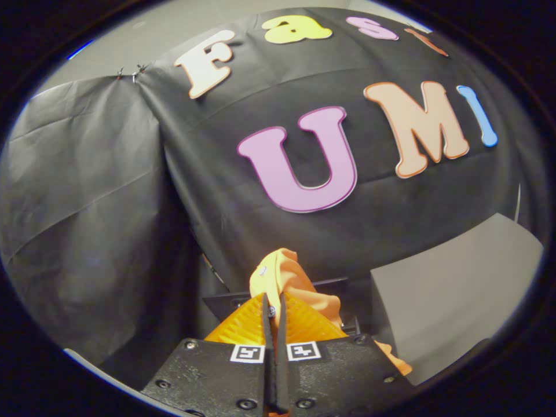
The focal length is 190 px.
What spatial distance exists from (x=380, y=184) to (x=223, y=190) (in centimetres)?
41.8

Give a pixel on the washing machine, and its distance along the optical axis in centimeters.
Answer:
[329,284], 34.7 centimeters

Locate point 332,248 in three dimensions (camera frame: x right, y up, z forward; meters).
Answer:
(0.153, -0.129, 0.508)

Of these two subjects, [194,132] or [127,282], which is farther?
[194,132]

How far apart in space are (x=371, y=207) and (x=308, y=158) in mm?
210

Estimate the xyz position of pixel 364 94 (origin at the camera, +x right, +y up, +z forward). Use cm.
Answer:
(20.5, 31.4, 33.8)

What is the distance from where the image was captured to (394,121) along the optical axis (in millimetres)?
336

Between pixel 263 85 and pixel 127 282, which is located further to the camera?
pixel 263 85

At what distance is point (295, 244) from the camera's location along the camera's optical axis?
52.7 cm

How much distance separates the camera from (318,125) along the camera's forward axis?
0.394m

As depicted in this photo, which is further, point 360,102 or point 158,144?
point 158,144

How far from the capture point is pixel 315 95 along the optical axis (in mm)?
372

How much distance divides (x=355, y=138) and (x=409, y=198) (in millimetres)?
227

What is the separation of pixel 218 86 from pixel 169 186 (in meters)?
0.364

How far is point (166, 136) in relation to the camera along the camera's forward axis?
0.478 m

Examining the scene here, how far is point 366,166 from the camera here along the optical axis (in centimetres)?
40.5

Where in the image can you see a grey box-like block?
(452, 295)

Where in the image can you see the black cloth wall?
(91, 231)

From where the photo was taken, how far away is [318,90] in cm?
36.6

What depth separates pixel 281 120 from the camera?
41.8 cm
